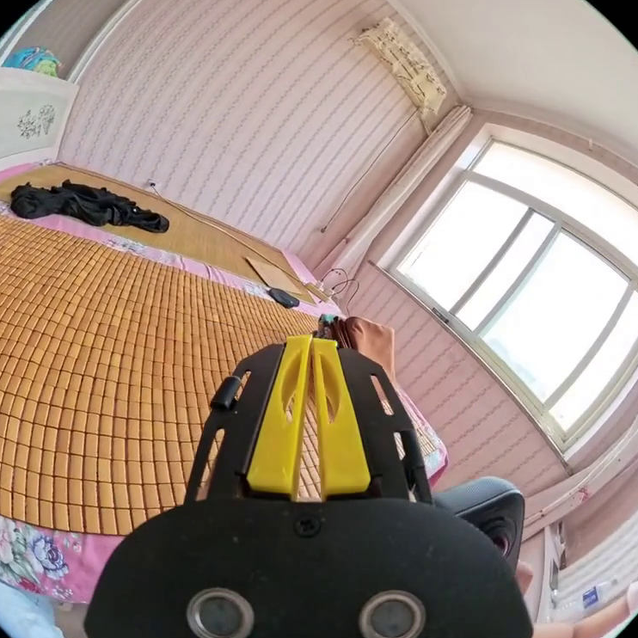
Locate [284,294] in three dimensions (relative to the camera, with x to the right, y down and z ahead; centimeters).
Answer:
(-18.1, -12.9, 125.6)

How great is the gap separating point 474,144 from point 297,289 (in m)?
2.238

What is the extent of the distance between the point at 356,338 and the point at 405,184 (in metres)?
1.871

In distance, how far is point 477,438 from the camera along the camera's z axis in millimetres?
1249

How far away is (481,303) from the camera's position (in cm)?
162.1

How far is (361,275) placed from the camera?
2285mm

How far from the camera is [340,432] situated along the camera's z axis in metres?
0.073

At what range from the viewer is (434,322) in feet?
5.585

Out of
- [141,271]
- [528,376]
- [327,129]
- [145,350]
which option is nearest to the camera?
[145,350]

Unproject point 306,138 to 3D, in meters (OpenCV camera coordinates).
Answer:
(-0.093, -1.445, 1.638)

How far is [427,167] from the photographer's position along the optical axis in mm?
1901

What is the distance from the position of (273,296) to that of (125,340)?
0.768m

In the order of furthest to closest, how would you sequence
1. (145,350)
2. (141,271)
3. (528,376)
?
(528,376)
(141,271)
(145,350)

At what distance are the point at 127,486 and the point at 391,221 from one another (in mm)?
2439

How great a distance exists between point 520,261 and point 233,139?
2.305m

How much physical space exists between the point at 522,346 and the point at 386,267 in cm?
137.1

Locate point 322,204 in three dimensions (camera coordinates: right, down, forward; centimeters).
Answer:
(3.7, -103.4, 206.2)

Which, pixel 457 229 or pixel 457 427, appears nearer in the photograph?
pixel 457 427

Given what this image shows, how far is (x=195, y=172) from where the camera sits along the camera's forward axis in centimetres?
146.6

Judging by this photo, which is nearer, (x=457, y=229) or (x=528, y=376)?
(x=528, y=376)

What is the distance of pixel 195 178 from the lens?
1494 mm

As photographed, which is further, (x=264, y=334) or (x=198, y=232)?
(x=198, y=232)

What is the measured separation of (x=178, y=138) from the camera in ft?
4.111
